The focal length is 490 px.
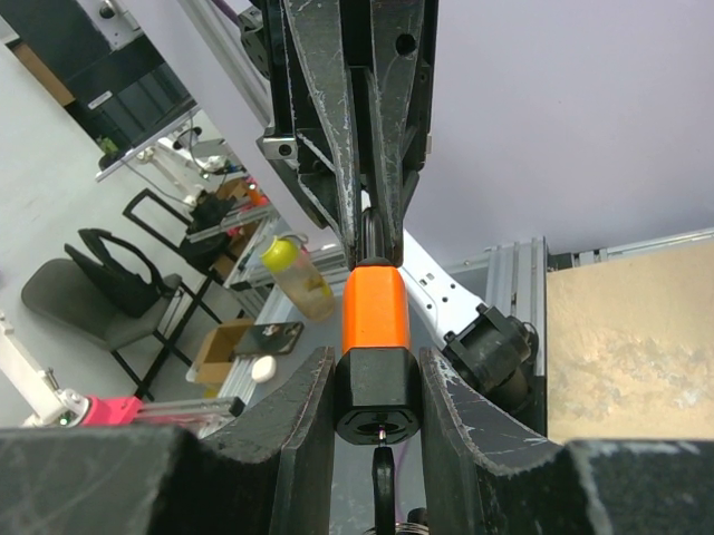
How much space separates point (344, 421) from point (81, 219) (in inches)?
111.21

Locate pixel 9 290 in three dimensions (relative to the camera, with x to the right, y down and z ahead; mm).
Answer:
(-1537, 102, 2224)

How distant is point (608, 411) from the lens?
1.705 ft

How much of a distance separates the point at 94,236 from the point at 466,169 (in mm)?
2049

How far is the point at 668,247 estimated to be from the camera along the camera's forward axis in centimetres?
66.1

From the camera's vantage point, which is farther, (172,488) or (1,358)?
(1,358)

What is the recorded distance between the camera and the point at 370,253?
157 mm

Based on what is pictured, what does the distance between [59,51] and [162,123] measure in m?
0.23

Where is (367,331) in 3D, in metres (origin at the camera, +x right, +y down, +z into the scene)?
(0.003, 0.017, 0.129)

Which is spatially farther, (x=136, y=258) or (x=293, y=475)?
(x=136, y=258)

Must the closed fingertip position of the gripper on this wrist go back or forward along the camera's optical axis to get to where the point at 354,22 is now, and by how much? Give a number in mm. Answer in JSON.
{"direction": "forward", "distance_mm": 34}

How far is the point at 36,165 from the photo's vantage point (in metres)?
2.44

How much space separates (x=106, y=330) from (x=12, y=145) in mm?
985

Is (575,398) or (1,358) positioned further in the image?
(1,358)

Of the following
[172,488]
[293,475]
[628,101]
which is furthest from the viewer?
[628,101]

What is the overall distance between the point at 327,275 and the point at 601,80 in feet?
2.04

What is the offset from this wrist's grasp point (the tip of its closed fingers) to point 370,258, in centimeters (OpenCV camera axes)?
(-0.3, -3.1, 0.5)

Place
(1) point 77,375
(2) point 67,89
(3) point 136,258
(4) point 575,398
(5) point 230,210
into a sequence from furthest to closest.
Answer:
(3) point 136,258 > (1) point 77,375 > (5) point 230,210 > (2) point 67,89 > (4) point 575,398

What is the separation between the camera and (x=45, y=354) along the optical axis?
2278 millimetres

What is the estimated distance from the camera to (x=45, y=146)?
2.50 meters

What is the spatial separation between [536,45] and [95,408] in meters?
0.95

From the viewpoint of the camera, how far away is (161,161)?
1.52m

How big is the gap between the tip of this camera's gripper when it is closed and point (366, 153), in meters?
0.07

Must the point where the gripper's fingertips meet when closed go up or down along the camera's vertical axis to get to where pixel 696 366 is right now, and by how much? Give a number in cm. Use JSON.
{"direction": "down", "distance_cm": 8.0}

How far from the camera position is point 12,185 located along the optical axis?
92.15 inches

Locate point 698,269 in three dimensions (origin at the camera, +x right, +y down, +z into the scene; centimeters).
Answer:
(43.7, 0.2, 58.8)

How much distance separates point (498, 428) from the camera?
0.262ft
